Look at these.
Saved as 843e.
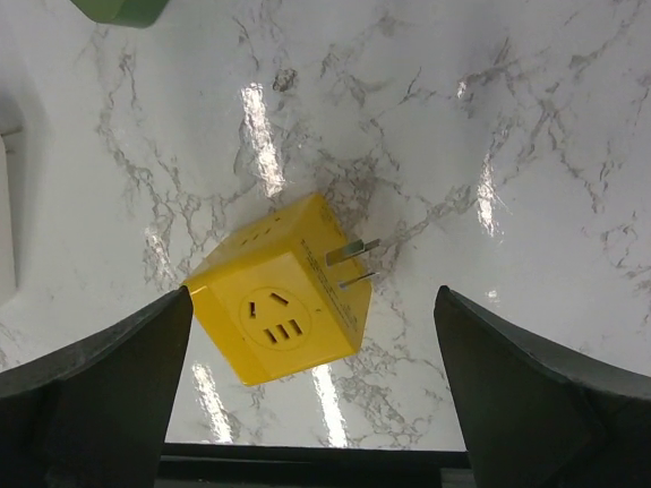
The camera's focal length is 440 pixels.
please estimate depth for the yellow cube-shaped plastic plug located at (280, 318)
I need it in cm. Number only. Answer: 18.1
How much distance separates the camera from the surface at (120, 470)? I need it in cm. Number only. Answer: 9.6
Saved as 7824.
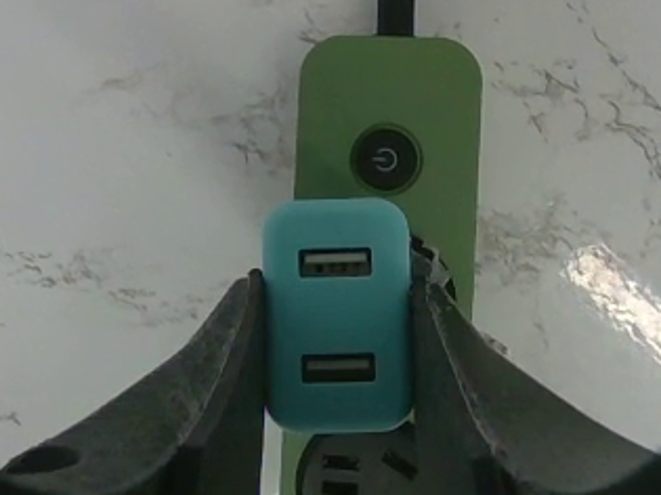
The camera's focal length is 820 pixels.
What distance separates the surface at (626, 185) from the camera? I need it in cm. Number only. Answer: 22.1
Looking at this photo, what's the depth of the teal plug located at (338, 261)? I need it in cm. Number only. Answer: 14.2
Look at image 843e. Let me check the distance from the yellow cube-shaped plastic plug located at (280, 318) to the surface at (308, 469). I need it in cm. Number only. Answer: 17.8
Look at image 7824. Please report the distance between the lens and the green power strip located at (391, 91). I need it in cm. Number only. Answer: 20.0
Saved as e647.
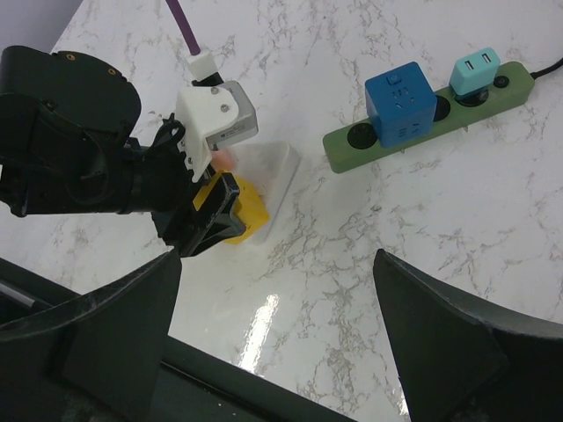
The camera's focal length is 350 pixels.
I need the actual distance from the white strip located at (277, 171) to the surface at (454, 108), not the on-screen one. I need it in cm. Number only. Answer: 22.2
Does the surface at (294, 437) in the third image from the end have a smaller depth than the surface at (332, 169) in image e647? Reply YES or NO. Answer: YES
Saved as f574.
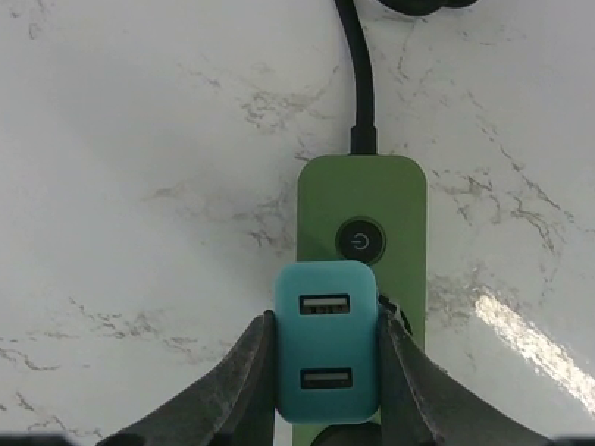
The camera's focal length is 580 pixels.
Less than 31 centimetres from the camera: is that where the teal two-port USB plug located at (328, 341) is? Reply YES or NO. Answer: YES
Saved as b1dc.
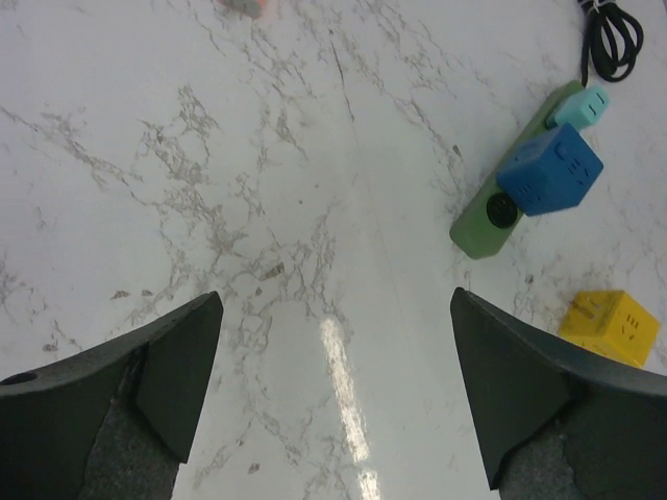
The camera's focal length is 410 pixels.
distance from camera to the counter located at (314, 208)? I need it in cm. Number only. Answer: 39.0
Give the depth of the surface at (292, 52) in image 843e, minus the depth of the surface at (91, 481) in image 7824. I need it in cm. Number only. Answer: 12.5
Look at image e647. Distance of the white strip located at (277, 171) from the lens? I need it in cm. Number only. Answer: 41.9
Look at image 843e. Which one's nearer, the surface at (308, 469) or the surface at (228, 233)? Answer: surface at (228, 233)
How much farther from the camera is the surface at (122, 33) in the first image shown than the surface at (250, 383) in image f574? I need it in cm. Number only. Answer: 10.5
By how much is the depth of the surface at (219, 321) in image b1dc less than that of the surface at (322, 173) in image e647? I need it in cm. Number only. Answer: 30.3
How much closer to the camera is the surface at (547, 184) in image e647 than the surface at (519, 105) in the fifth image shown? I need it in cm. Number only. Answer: 10.5
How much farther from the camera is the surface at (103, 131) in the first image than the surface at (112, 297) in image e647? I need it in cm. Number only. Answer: 13.4
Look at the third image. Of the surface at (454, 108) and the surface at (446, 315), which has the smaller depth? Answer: surface at (446, 315)
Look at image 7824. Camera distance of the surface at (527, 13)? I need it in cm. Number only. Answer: 22.3
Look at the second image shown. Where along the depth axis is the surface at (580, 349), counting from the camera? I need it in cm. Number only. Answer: 22.4
